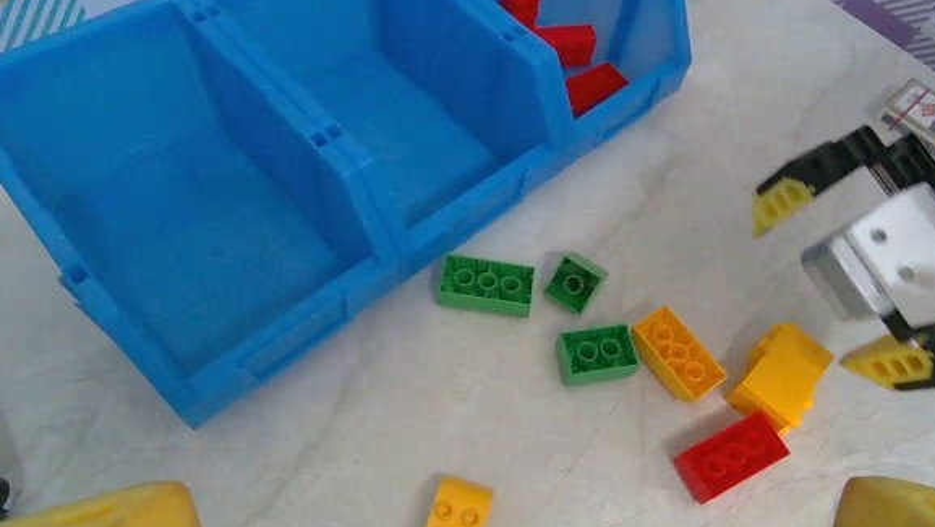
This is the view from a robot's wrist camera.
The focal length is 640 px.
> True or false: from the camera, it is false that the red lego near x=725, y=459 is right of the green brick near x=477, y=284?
false
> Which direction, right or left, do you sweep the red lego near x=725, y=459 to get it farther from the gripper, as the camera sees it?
right
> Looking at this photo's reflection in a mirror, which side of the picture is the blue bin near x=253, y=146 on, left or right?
right
